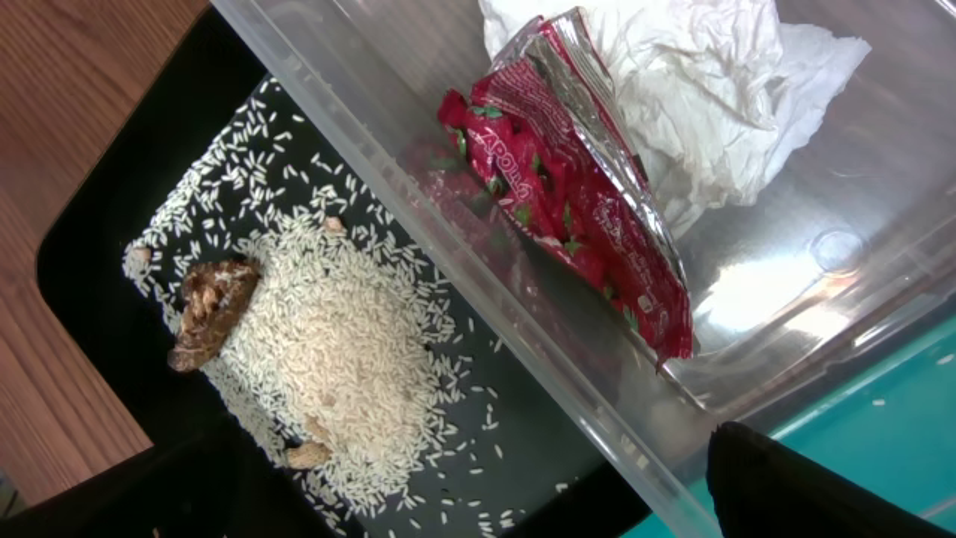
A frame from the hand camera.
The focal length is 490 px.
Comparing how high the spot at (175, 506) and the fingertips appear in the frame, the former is lower.
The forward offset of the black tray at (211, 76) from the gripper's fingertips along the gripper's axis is 17 centimeters.
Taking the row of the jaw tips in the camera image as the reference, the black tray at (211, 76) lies above it.
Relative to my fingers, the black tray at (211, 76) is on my left.
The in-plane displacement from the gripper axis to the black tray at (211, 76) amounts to 13 centimeters to the left and 5 centimeters up.
